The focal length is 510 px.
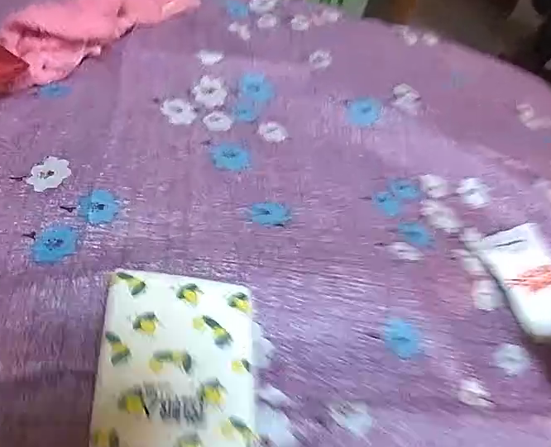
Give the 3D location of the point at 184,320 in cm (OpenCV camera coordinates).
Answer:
(-3.2, 3.4, 17.6)

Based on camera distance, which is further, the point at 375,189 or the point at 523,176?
the point at 523,176

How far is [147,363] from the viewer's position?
0.522 ft

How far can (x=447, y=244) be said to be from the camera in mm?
295

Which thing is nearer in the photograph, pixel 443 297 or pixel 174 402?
pixel 174 402

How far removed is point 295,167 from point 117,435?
20.2 cm

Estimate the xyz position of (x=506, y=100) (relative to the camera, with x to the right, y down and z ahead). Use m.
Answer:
(0.252, -0.150, 0.515)

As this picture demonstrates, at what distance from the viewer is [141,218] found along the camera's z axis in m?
0.239

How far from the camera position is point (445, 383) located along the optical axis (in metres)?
0.221

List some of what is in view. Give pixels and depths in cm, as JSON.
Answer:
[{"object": "purple floral blanket", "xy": [41, 322], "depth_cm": 18.4}]

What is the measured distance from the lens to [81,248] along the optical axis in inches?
8.53

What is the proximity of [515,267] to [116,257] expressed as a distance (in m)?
0.231

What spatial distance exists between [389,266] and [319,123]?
0.404 feet

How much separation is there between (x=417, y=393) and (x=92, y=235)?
0.164 metres

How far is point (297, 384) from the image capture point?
198 mm

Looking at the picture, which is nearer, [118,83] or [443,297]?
[443,297]

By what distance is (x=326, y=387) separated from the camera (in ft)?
0.658

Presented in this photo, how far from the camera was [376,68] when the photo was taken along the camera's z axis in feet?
1.443
